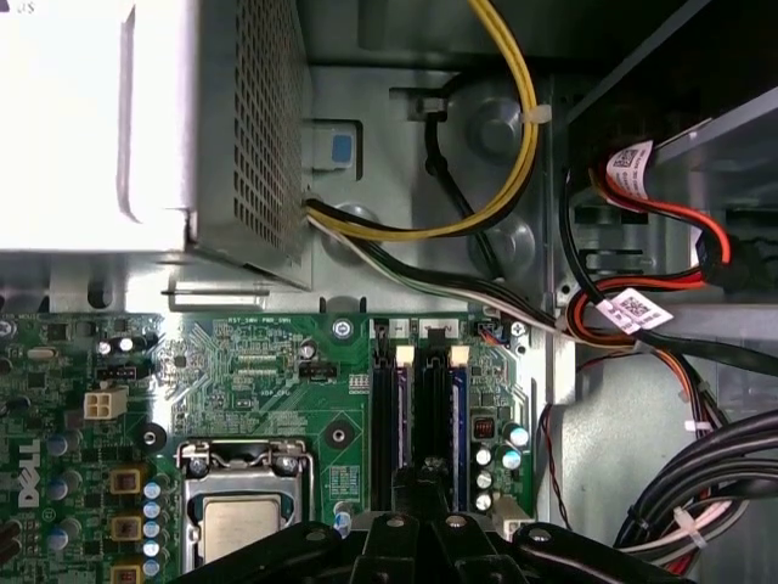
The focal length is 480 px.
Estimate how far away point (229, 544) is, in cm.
18.8
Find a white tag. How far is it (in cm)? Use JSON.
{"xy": [625, 169], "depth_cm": 14.9}
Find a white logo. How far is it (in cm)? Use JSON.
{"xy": [28, 467], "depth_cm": 18.9}
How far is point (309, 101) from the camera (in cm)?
19.3
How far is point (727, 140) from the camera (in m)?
0.127
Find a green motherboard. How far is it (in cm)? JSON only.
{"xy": [139, 419], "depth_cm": 19.2}
